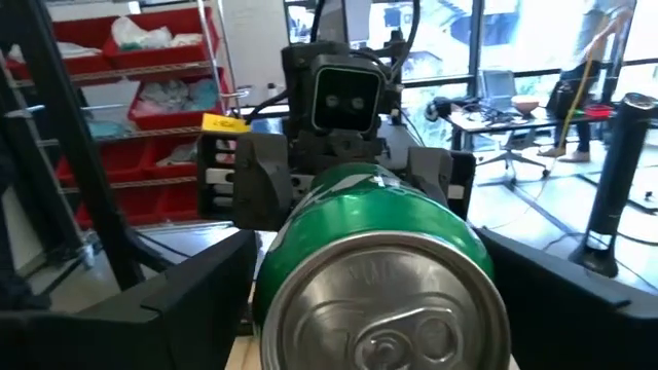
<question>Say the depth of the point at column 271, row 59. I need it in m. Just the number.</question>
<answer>2.58</answer>
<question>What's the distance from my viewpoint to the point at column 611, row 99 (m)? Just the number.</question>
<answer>2.45</answer>
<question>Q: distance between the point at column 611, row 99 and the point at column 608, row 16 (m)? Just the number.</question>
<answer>1.47</answer>
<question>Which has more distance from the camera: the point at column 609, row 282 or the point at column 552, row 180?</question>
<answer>point at column 552, row 180</answer>
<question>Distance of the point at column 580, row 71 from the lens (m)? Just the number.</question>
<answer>2.40</answer>
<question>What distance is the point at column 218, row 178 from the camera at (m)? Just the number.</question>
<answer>0.21</answer>
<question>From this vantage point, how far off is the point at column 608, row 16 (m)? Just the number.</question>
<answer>3.27</answer>
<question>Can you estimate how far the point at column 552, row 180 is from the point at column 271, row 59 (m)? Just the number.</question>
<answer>2.71</answer>
